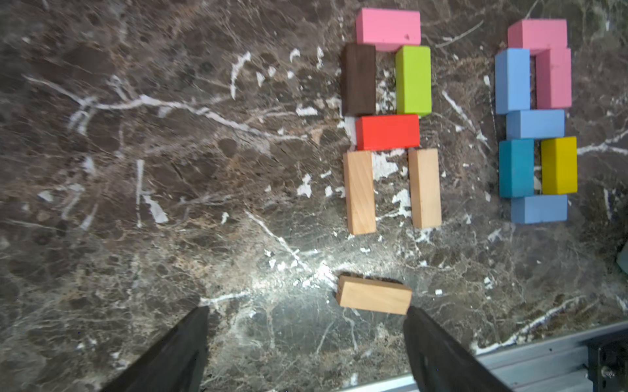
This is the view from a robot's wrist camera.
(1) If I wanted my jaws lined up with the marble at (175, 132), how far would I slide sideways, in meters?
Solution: left: 0.117m
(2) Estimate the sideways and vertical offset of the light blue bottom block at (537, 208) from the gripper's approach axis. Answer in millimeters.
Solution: right: 259mm, down: 36mm
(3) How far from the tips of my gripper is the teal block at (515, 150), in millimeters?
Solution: 286mm
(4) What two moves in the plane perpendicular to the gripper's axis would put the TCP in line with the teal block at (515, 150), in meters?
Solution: right: 0.228m, up: 0.021m
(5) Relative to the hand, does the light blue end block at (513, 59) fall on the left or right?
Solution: right
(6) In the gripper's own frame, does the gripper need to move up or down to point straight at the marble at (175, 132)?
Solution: up
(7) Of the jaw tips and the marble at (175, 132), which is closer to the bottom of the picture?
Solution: the jaw tips
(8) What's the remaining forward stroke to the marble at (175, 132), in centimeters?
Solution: 13.6cm
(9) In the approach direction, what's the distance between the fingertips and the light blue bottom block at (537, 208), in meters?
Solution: 0.151m
